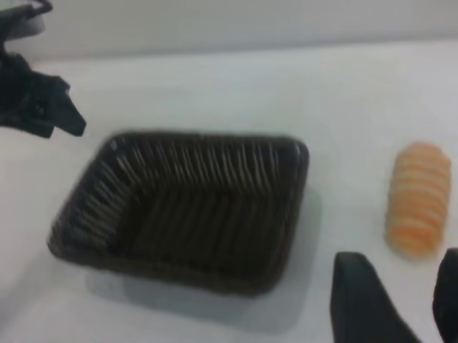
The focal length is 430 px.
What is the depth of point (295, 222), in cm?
46.2
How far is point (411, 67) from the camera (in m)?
0.667
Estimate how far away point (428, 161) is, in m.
0.508
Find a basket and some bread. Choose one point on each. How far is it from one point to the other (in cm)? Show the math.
Basket: at (186, 206), depth ≈ 61.3 cm
Bread: at (418, 206), depth ≈ 47.4 cm
Gap in the image plane ≈ 26.4 cm
Depth gap = 61.3 - 47.4 = 13.9 cm
Distance = √(gap in the image plane² + depth gap²) = √(26.4² + 13.9²) = 29.8 cm
